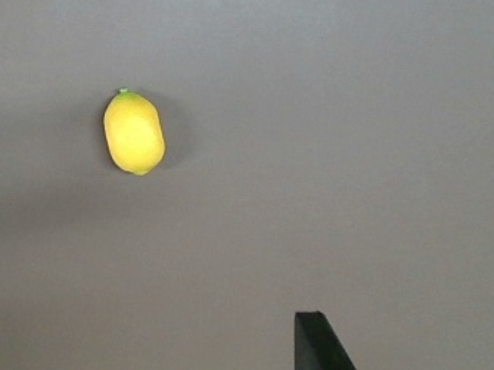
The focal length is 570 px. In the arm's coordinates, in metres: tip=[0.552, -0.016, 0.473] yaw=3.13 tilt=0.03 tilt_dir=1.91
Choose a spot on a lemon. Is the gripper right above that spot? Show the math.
Lemon: pixel (130, 118)
Spot straight below the gripper: (147, 113)
Offset right in the image ≈ -0.018 m
Offset up in the image ≈ -0.005 m
Image right, in the arm's axes = (cos(yaw), sin(yaw)) = (cos(3.13), sin(3.13)) = (-1.000, 0.012)
Image up, in the arm's axes = (-sin(yaw), cos(yaw)) = (-0.012, -1.000)
Move = offset right · image right + offset up · image up = -0.018 · (-1.000, 0.012) + (-0.005) · (-0.012, -1.000) = (0.018, 0.005) m
Target = tip + move = (0.552, -0.016) + (0.018, 0.005) = (0.570, -0.011) m
Length of the move = √(0.018² + 0.005²) = 0.019 m
Lined up (within 0.02 m)? 0.019 < 0.02, so yes
